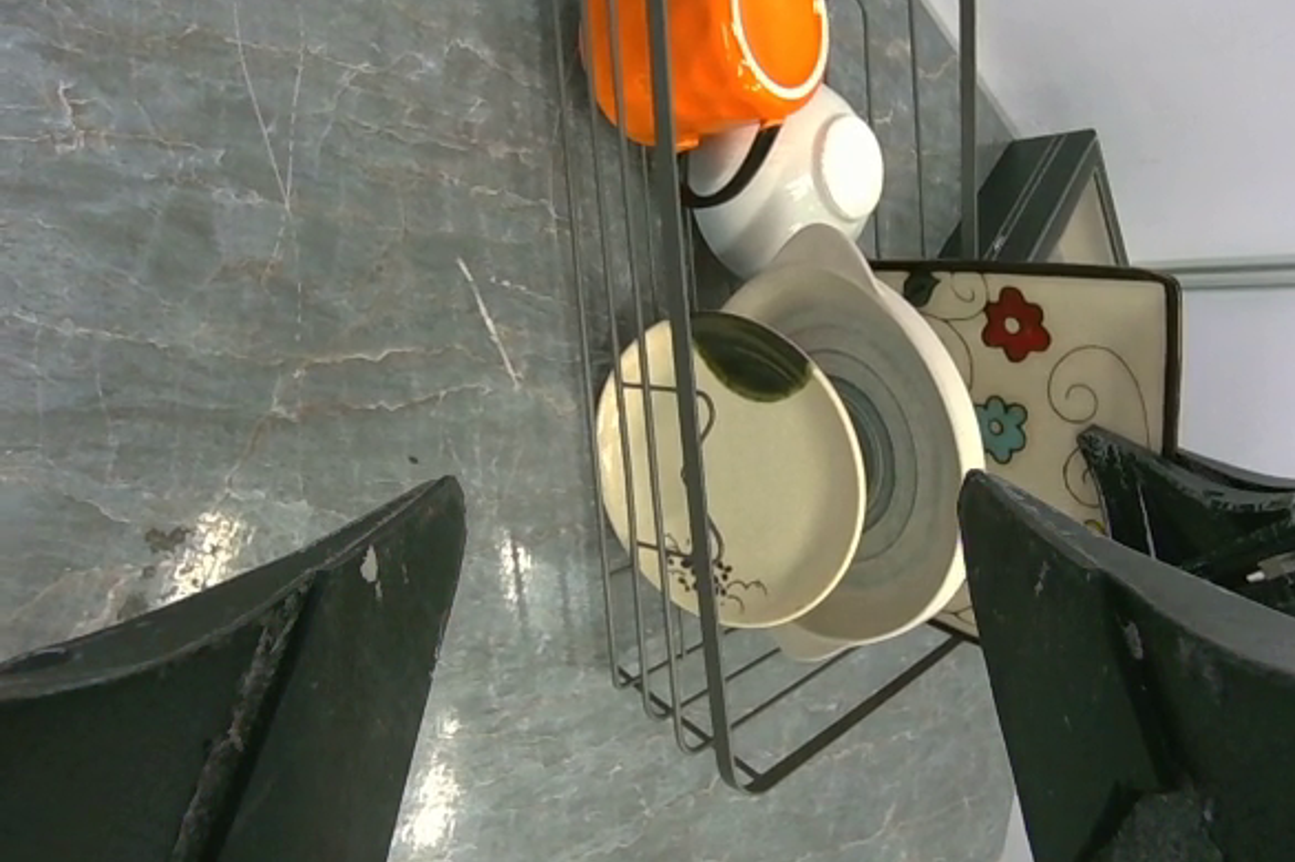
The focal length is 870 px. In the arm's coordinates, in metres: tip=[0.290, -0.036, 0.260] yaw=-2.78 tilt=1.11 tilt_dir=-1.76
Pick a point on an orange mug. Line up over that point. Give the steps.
Orange mug: at (699, 27)
Where the gripper would land: (232, 434)
Error right in the image ~ 0.145 m
Error up in the image ~ 0.163 m
Image right, in the arm's axes = (cos(yaw), sin(yaw)) = (cos(-2.78), sin(-2.78)) = (-0.935, -0.354)
Image up, in the arm's axes = (-sin(yaw), cos(yaw)) = (0.354, -0.935)
Move = error right * image right + error up * image up = 0.145 * (-0.935, -0.354) + 0.163 * (0.354, -0.935) = (-0.078, -0.204) m
Target = tip + move = (0.290, -0.036) + (-0.078, -0.204) = (0.212, -0.240) m
Distance to move = sqrt((-0.078)**2 + (-0.204)**2) = 0.218 m
Already lined up (within 0.02 m)? 0.218 >= 0.02, so no
